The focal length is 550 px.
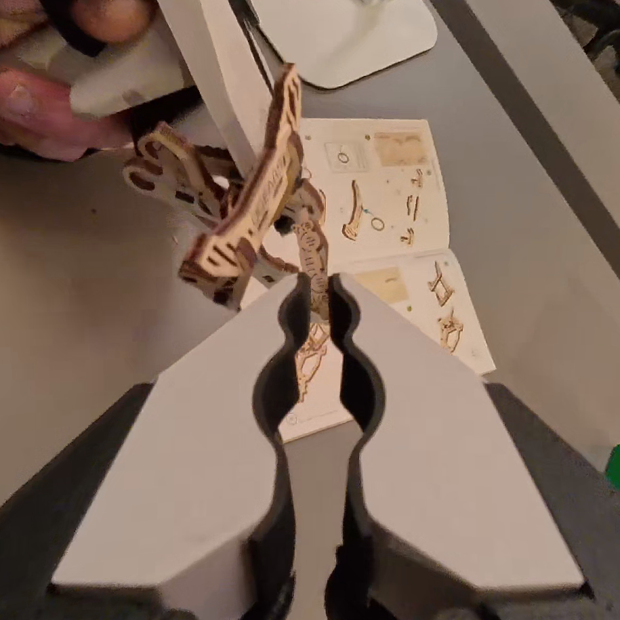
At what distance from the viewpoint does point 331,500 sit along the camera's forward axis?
27.1 cm

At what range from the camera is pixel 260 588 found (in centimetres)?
7.2

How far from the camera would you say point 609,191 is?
49.8 centimetres

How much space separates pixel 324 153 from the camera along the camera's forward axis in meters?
0.322

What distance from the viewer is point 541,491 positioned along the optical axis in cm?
7.4

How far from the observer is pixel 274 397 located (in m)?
0.099

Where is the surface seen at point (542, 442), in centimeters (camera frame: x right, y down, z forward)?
(3.5, 2.0, 8.1)

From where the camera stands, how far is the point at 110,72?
0.173m

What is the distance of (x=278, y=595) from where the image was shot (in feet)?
0.775

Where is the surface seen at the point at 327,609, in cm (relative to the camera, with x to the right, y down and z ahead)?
(0.9, 14.2, 25.1)

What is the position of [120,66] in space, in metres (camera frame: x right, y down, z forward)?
(-0.058, -0.074, 0.172)

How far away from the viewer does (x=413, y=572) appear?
0.216 ft
